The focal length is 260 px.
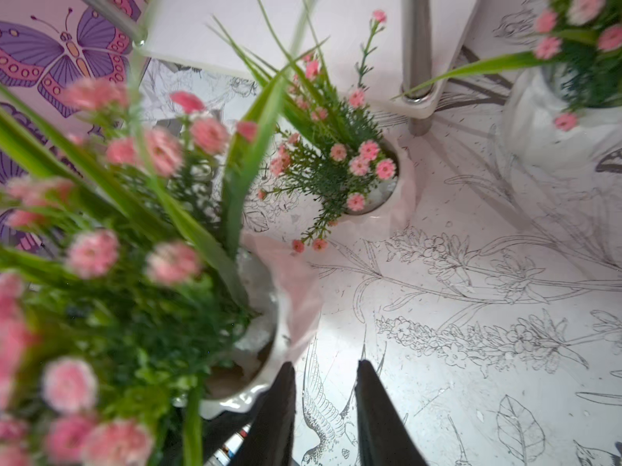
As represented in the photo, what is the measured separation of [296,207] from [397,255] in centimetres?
13.9

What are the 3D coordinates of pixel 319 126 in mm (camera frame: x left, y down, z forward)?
(-6, -65, 170)

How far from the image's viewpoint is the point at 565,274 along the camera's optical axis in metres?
0.216

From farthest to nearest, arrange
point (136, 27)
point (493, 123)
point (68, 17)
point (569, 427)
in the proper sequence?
point (68, 17) > point (136, 27) > point (493, 123) > point (569, 427)

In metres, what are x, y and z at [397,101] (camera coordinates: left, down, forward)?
(-0.081, -0.114, 0.237)

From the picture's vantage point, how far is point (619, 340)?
19.7 centimetres

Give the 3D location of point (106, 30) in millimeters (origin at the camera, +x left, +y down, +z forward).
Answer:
(410, -382, 543)

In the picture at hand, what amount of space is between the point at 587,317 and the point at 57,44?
846mm

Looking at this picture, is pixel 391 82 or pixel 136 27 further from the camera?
pixel 136 27

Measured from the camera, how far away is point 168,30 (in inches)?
16.12

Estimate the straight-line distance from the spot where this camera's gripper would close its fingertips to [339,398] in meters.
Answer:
0.222

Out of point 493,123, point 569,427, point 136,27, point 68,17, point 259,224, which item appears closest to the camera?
point 569,427

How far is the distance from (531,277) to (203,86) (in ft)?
1.715

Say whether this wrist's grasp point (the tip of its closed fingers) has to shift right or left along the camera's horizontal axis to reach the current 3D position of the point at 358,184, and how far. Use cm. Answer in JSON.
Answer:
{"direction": "right", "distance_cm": 2.4}

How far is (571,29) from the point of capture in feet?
0.380

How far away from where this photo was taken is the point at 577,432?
200mm

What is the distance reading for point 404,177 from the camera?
0.210 meters

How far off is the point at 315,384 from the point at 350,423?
0.164 ft

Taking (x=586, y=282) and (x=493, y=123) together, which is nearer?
(x=586, y=282)

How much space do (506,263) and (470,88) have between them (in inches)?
6.95

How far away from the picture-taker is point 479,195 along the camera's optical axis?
0.254m

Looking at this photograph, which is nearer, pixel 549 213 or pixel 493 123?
pixel 549 213

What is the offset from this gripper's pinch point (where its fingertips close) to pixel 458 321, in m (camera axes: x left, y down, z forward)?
(-0.136, 0.030, 0.150)

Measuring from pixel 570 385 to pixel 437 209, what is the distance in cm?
17.3

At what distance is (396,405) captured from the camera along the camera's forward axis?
0.848 feet

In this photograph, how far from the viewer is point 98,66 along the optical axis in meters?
0.555

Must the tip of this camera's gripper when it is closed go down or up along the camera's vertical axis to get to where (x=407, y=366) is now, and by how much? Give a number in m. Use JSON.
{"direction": "down", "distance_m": 0.075}
